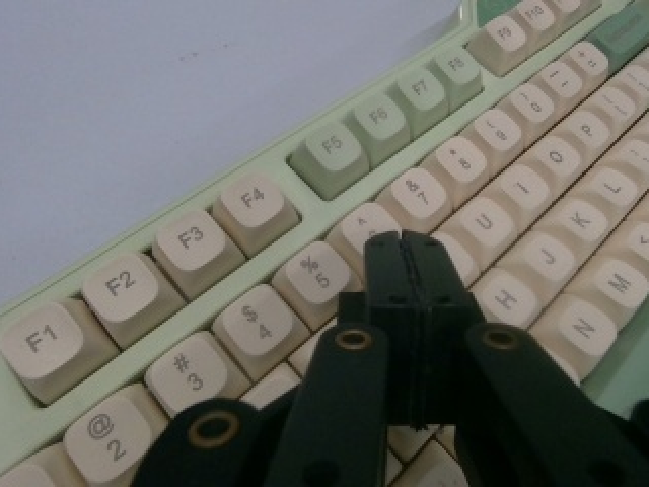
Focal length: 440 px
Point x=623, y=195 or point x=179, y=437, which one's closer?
point x=179, y=437
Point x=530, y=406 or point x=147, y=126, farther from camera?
point x=147, y=126
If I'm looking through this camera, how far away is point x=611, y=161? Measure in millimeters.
139 mm
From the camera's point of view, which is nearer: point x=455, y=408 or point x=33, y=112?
point x=455, y=408
